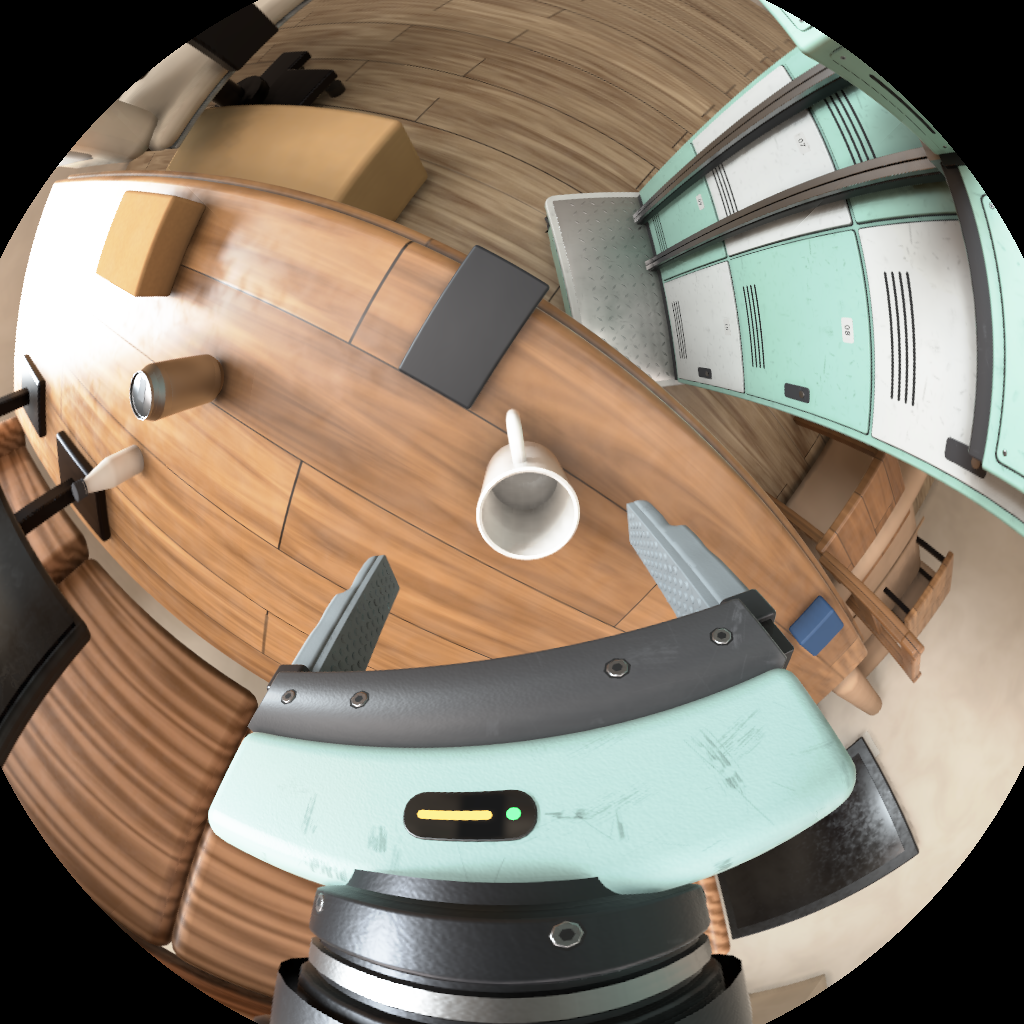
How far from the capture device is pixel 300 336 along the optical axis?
274 millimetres

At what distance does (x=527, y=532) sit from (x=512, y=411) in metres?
0.110

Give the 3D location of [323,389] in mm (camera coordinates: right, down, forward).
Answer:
(-192, -125, 300)

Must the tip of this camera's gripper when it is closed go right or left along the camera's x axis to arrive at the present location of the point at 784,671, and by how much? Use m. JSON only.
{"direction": "right", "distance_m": 0.048}

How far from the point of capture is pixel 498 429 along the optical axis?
32.4 centimetres

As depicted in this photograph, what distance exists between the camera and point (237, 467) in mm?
332

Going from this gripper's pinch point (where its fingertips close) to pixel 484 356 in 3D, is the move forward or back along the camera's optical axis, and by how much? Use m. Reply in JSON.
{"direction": "forward", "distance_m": 0.134}

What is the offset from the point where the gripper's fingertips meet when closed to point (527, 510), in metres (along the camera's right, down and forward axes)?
(0.018, -0.018, 0.201)

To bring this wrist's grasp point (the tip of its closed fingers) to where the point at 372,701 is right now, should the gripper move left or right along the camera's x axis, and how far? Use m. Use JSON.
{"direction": "left", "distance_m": 0.025}

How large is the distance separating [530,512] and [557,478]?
0.102 metres

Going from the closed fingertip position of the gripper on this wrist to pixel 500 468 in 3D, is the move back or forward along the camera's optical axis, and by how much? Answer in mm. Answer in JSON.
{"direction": "forward", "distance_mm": 113}

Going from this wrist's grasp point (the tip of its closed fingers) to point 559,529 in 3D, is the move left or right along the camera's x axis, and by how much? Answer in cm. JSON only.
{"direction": "right", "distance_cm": 4.3}

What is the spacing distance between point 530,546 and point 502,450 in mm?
93

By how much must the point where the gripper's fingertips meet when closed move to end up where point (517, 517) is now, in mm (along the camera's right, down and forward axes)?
(8, -11, 186)

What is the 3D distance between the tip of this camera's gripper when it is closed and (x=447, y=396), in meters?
0.203

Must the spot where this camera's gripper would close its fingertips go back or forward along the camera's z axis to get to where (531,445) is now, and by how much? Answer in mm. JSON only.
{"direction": "forward", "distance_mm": 158}

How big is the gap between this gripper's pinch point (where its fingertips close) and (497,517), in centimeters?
16.5

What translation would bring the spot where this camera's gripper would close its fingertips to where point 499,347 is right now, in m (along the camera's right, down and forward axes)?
(-0.009, -0.163, 0.131)

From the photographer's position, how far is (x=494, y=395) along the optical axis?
0.310m

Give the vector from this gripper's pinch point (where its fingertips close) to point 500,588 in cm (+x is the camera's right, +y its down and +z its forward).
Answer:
(-1.1, 7.5, 25.5)
